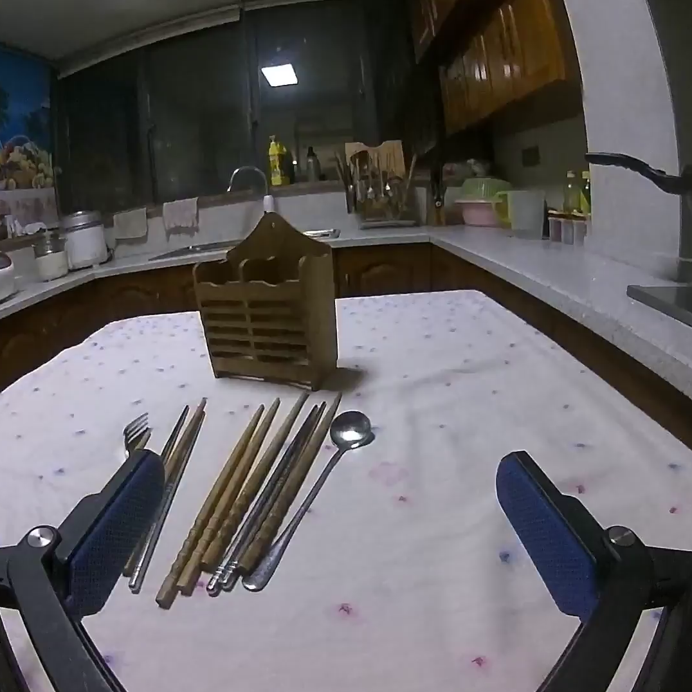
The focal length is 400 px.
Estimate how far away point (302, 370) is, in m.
0.416
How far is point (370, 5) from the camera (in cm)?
169.6
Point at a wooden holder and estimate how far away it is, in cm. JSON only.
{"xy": [265, 303], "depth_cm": 40.8}
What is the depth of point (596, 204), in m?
0.781
